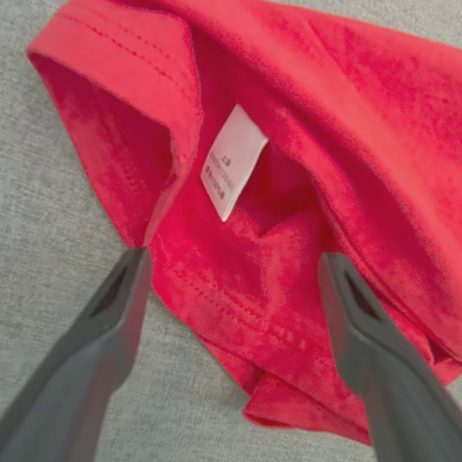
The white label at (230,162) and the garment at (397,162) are 1.9 inches apart.
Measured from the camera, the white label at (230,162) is 5.1 inches away.
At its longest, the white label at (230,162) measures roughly 1.1 inches.
